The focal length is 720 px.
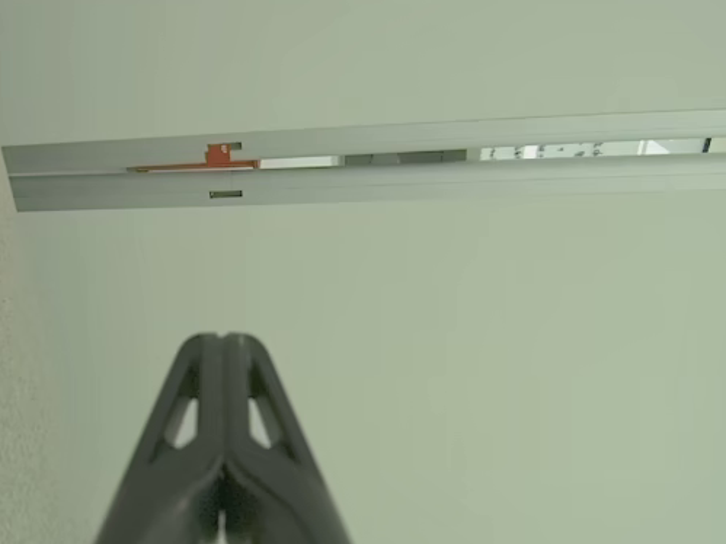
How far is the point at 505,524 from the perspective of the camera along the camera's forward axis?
1.045 meters

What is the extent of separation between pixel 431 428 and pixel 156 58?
0.566m

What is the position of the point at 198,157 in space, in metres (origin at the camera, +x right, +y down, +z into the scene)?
(-0.167, -0.120, 0.727)

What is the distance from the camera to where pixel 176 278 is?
2.588 feet

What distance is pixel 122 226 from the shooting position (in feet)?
2.460

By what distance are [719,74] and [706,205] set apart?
138 mm

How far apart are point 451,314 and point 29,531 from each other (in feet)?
1.890

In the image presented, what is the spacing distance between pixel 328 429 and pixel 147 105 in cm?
47.0

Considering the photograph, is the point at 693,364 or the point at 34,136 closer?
the point at 34,136

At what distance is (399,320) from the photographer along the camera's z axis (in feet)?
2.811

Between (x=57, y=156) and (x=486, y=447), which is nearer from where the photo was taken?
(x=57, y=156)

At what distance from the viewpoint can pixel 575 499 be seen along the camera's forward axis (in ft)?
3.391

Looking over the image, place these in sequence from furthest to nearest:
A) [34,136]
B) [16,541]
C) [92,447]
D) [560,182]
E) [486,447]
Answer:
1. [486,447]
2. [92,447]
3. [560,182]
4. [34,136]
5. [16,541]

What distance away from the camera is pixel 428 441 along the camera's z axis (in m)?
0.953

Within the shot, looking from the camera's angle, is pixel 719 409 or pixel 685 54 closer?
pixel 685 54

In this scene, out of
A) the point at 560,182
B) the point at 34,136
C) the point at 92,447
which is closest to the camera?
the point at 34,136

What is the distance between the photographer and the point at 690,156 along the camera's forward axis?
799 millimetres

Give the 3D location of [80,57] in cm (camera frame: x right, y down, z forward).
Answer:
(-27.0, -21.1, 66.1)

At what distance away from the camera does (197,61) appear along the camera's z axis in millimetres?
682

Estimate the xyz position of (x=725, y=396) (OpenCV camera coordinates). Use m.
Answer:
(0.434, 0.154, 0.963)

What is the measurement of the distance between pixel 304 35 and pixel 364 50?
58 millimetres

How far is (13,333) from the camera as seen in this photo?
374 mm

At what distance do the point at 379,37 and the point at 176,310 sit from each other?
14.39 inches
